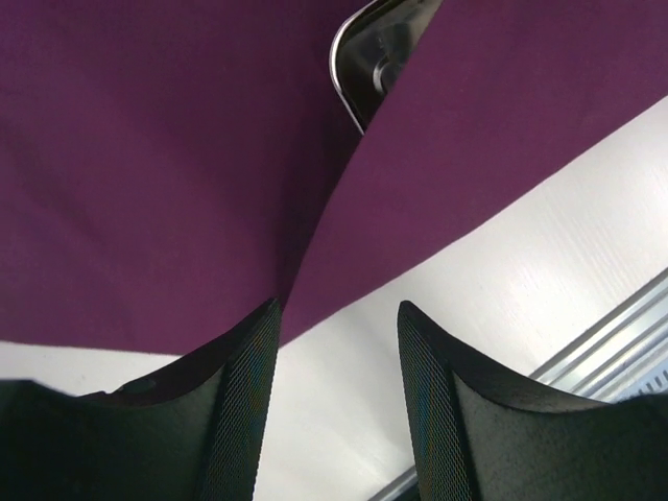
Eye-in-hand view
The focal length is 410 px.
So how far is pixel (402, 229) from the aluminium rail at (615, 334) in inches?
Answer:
About 10.7 inches, straight-line.
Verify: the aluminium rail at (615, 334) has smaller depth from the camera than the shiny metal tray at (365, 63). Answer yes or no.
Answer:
No
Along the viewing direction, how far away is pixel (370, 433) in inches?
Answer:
About 15.5 inches.
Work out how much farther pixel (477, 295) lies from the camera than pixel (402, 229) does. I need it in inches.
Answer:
Roughly 1.9 inches.
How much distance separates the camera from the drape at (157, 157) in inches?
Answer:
10.9 inches.
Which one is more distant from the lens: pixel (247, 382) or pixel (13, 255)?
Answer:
Pixel (13, 255), it's more distant.
